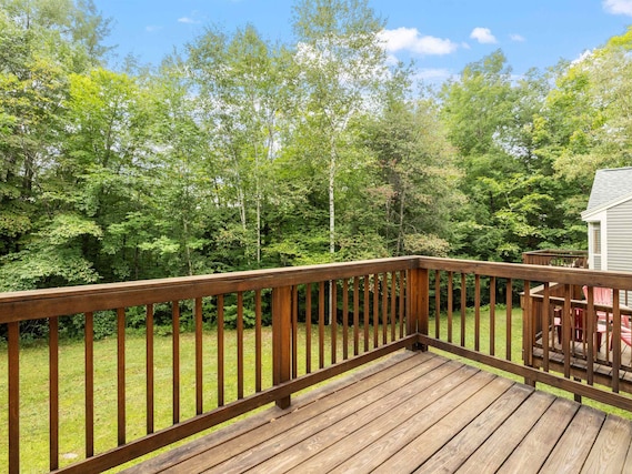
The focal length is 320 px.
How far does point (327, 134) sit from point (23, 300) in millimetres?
8517

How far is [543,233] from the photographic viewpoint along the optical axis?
12659 mm

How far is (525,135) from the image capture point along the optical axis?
45.9 feet

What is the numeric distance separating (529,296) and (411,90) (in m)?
8.54

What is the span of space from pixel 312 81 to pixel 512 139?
10.3 meters

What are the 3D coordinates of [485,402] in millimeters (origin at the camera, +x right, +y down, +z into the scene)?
(1155, 1121, 2173)

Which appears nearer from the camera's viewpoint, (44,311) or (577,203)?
(44,311)

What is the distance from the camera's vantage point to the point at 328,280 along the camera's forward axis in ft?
7.76

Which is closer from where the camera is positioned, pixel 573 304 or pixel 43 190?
pixel 573 304

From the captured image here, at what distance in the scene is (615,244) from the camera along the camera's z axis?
8185 millimetres

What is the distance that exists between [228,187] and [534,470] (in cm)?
934

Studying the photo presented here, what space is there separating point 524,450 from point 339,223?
8.37 m

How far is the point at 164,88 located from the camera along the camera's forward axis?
9.05 m

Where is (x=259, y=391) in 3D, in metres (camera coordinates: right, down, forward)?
(-0.36, 0.98, 2.08)

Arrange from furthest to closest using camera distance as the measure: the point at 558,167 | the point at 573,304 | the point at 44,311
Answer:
the point at 558,167, the point at 573,304, the point at 44,311

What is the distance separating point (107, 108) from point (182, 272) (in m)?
4.74

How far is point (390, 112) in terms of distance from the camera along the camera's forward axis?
9326 mm

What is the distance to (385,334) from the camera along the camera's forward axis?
289cm

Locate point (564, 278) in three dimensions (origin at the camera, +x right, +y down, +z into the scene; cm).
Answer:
(168, 28, 215)

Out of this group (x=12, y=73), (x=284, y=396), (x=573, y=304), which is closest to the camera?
(x=284, y=396)

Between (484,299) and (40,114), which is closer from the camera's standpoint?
(40,114)

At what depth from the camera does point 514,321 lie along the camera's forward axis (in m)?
10.2

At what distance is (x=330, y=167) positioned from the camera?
916 cm
